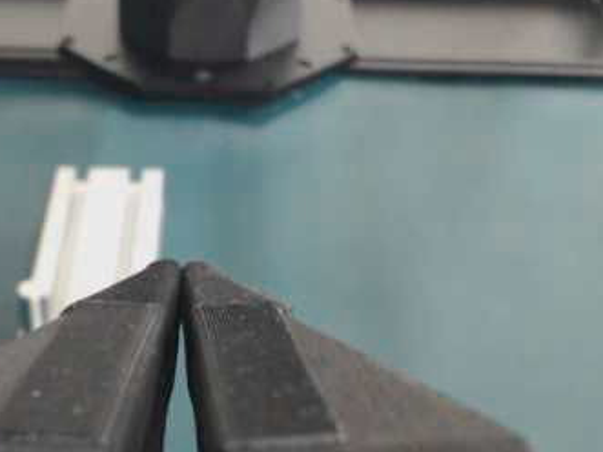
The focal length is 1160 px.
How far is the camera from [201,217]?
0.681 metres

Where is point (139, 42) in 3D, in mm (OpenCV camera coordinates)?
(-110, -125, 786)

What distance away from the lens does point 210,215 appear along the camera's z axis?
26.82 inches

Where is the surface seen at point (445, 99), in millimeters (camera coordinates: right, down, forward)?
(103, -91, 848)

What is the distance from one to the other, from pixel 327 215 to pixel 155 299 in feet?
1.803

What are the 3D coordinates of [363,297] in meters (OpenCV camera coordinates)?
(0.033, 0.038, 0.619)

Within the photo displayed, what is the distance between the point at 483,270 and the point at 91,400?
556 mm

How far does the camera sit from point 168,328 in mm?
147

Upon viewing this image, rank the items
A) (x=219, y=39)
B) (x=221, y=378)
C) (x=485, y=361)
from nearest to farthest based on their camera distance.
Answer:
(x=221, y=378)
(x=485, y=361)
(x=219, y=39)

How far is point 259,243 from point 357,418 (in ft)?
1.833

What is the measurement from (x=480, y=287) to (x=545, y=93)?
0.913 feet

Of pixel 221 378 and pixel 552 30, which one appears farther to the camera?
pixel 552 30

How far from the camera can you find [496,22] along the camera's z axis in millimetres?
930

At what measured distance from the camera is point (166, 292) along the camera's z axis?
5.81 inches

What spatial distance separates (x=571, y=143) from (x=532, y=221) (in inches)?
4.67

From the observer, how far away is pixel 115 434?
4.07 inches

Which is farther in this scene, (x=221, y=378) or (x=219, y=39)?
(x=219, y=39)

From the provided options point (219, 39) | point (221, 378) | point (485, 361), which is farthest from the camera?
point (219, 39)

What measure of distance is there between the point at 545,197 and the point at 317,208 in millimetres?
144

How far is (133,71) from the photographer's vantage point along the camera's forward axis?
0.773 m

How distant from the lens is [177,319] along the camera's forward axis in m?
0.160

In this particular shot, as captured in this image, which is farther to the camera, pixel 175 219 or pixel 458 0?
pixel 458 0

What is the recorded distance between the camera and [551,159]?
77.8 centimetres
